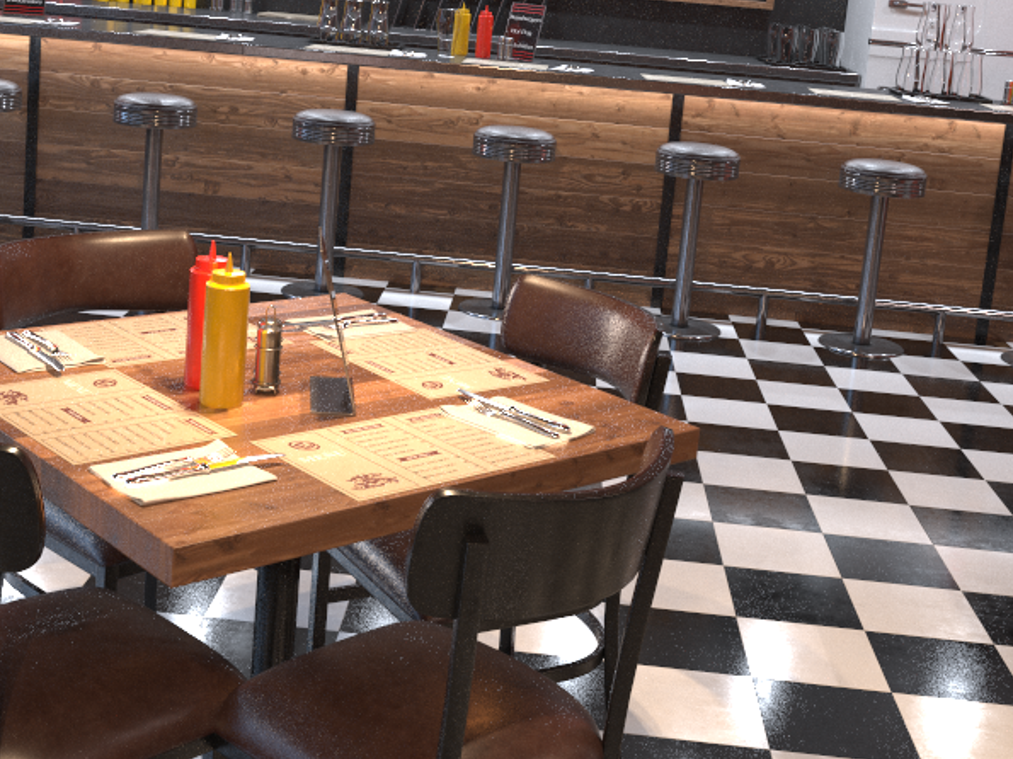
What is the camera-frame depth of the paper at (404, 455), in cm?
219.4
